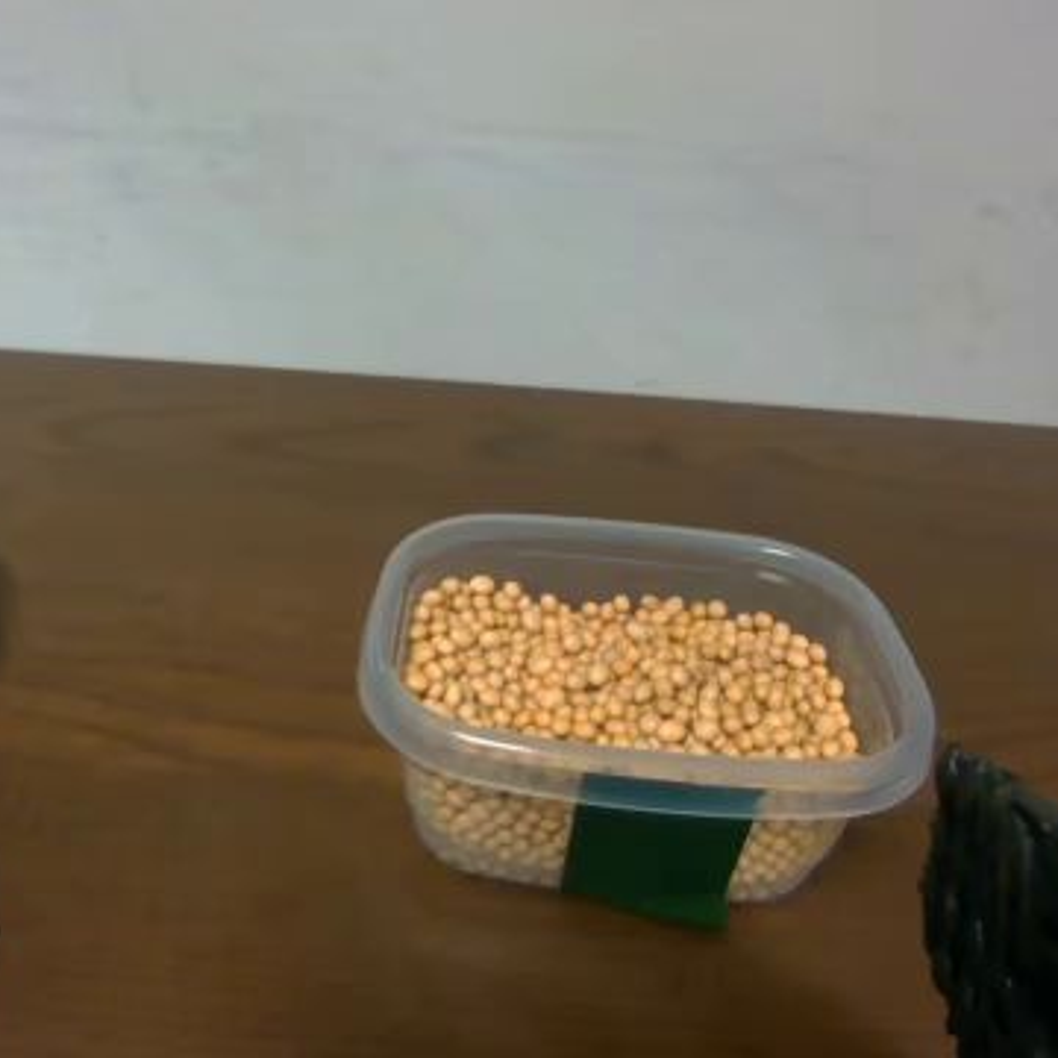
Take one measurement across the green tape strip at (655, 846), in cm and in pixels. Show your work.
Physical size ≈ 4.6 cm
Edges: (574, 831), (736, 861)
Size in pixels = sqrt((736 - 574)^2 + (861 - 831)^2) = 165 px
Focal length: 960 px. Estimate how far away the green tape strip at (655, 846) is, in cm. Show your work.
Depth = focal length * physical size / size in pixels = 960 * 4.6 / 165 = 26.8 cm
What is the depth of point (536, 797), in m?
0.255
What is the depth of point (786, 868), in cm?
27.5
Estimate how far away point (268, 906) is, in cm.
28.4
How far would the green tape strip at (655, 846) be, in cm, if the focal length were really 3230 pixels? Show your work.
Depth = focal length * physical size / size in pixels = 3230 * 4.6 / 165 = 90.0 cm
